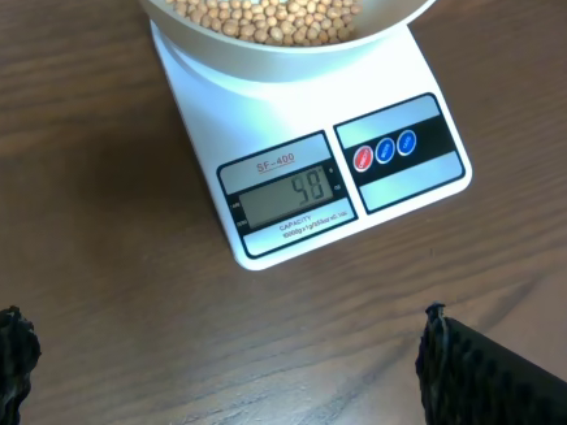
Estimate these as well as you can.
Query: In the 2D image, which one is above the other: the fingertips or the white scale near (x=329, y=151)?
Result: The white scale near (x=329, y=151)
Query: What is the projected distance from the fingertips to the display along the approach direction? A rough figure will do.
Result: 15 cm
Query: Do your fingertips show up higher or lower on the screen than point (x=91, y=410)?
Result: Higher
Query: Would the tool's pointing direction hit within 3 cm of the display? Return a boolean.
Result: False
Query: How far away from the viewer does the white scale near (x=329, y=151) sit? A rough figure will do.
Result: 24 cm
